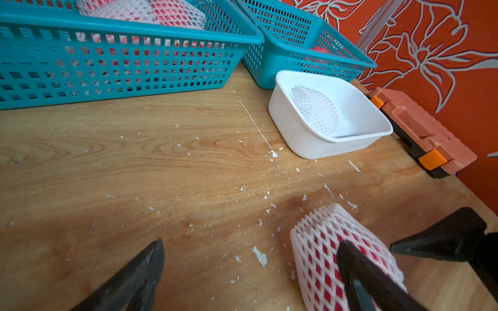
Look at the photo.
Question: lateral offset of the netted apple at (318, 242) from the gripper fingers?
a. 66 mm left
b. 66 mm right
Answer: b. 66 mm right

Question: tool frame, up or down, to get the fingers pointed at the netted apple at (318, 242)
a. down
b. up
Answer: a. down

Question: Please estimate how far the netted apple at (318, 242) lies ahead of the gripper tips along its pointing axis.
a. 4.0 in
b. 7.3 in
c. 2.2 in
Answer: c. 2.2 in

